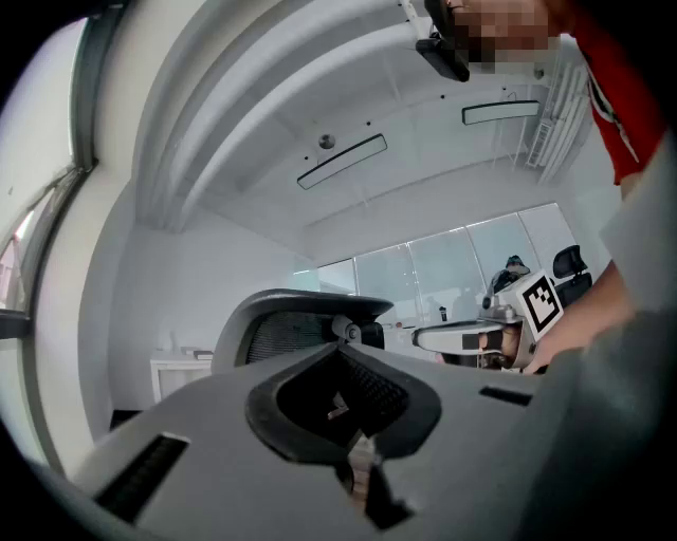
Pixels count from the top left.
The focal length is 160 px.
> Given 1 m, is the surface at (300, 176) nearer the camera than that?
no
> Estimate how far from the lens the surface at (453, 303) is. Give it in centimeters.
220.1 cm
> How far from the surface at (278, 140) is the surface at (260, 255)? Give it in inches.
77.0 in
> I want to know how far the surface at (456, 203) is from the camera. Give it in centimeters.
243.2 cm
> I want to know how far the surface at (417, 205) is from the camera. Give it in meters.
2.830 m
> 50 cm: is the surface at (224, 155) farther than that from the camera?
yes
